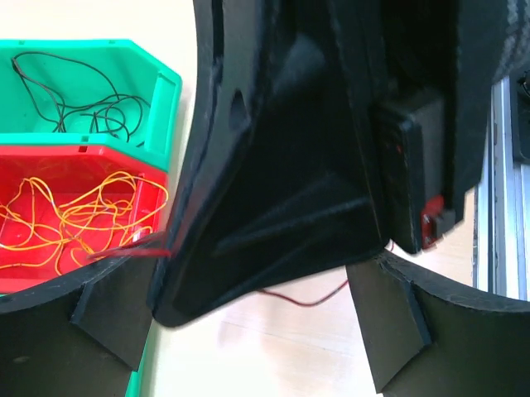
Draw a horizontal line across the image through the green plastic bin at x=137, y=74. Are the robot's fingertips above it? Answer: Nope.
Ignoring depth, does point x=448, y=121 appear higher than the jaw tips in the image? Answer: Yep.
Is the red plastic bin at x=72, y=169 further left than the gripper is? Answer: yep
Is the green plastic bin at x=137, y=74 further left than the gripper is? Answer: yep
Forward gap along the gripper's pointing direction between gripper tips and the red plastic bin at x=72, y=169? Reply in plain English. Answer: The along-axis distance from the fingertips to the red plastic bin at x=72, y=169 works out to 12.3cm.
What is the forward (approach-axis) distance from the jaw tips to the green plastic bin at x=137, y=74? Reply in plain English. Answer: The approach-axis offset between the TCP and the green plastic bin at x=137, y=74 is 24.0cm.
